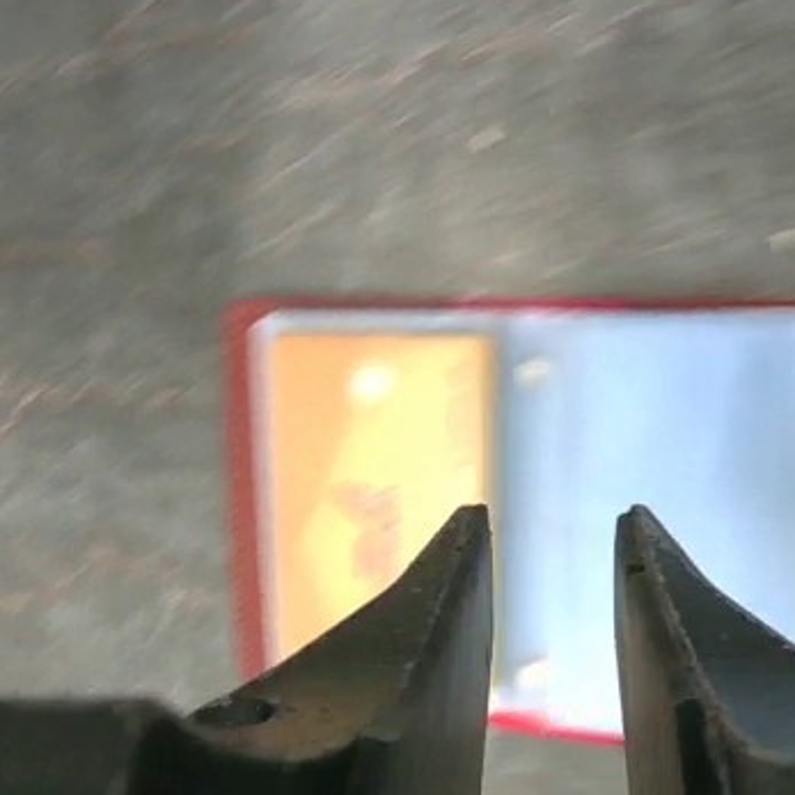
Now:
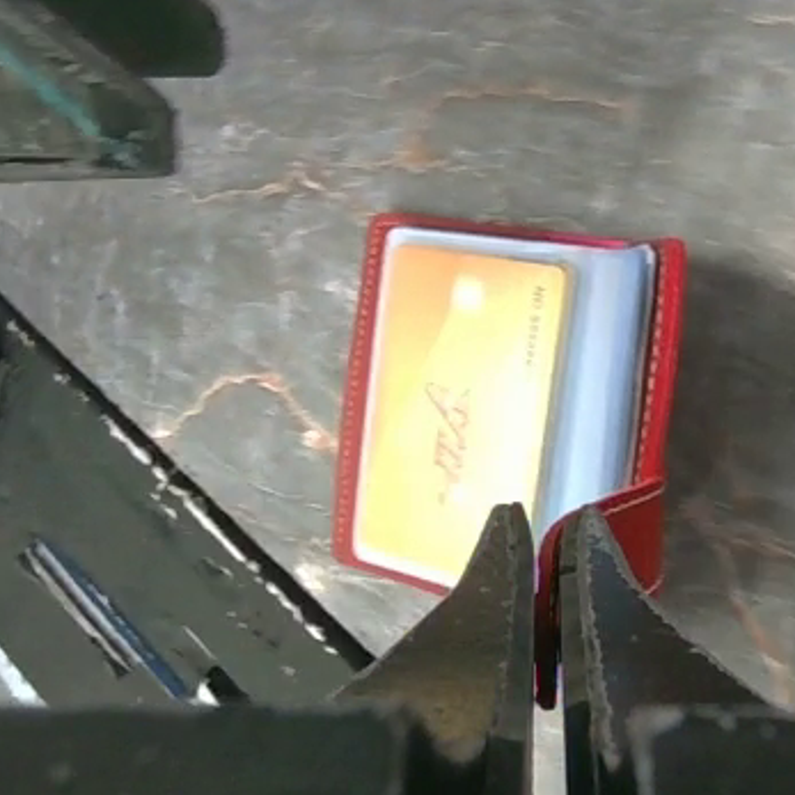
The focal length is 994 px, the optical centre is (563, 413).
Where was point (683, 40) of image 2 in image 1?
[127, 177]
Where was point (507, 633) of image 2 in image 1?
on the gripper
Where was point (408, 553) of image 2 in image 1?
hidden
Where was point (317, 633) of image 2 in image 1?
out of view
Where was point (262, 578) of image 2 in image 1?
out of view
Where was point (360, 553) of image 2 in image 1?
out of view
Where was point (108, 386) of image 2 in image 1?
out of view
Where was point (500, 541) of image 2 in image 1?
on the gripper
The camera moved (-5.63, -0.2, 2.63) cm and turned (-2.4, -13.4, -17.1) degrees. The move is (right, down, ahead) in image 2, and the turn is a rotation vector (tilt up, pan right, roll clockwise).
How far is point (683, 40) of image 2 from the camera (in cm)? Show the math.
Same point in image 1: (127, 177)
Lens distortion: small
Corrected for the turn = (127, 177) rotated by (2.4, 13.4, 17.1) degrees = (464, 70)
Parallax in x = 464 − 683 = -219 px
Pixels from centre = 464 − 563 = -99 px
Depth = (focal length × move right − pixels from centre × move ahead) / parallax = (994 × (-5.63) − (-99) × 2.63) / (-219) = (-5596.22 − (-260.37)) / (-219) = -5335.85 / (-219) = 24.4 cm
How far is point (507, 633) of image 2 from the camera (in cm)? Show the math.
Same point in image 1: it moves with the camera, so can't triangulate
Estimated depth ≈ 9.5 cm
